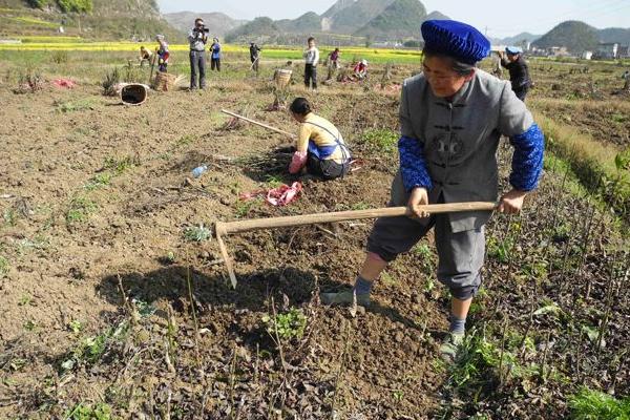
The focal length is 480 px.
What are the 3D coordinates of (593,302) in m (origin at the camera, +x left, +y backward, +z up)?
(-1.88, -3.25, -0.63)

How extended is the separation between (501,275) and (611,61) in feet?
232

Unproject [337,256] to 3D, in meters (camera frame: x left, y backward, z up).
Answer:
(-0.17, -3.68, -0.36)

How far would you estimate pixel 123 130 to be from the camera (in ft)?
25.0

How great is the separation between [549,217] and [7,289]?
440 centimetres

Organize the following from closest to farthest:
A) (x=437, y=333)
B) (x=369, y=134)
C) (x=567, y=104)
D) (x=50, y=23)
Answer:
(x=437, y=333), (x=369, y=134), (x=567, y=104), (x=50, y=23)

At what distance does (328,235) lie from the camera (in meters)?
3.98

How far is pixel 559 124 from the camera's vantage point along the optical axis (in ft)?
34.9

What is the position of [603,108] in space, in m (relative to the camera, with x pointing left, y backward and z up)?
(-8.24, -13.75, 2.90)

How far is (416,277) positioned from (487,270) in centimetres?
57

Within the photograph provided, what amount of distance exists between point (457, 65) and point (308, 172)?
3435mm

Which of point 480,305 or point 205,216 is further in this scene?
point 205,216

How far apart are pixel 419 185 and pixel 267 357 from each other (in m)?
1.25

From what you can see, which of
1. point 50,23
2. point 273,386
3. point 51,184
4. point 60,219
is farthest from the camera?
point 50,23

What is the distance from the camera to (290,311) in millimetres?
2775

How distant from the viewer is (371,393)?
98.2 inches

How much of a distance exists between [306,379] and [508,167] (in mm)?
4859

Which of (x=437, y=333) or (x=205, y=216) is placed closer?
(x=437, y=333)

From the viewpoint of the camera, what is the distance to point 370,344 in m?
2.80

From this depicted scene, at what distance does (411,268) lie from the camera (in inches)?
143

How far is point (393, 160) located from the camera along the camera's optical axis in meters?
6.20

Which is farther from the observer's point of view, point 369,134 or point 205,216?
point 369,134

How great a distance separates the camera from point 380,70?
2319cm
